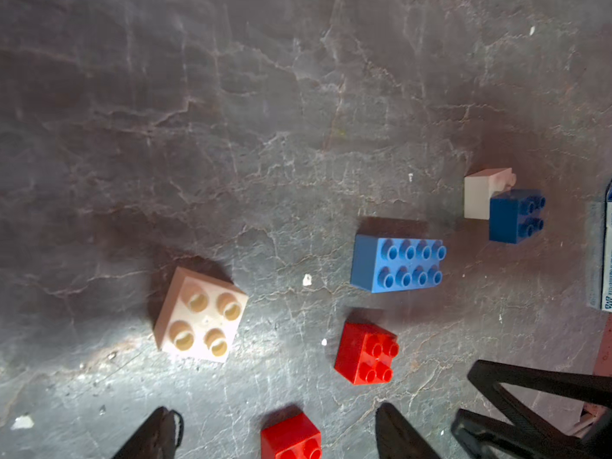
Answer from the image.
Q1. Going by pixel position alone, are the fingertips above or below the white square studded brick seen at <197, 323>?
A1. below

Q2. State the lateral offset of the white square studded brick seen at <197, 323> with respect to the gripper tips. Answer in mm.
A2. 33 mm to the left

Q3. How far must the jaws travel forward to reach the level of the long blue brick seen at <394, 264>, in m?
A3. about 0.098 m

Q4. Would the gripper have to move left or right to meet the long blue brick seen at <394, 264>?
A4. right

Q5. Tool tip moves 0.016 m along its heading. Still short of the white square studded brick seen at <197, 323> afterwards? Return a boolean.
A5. true

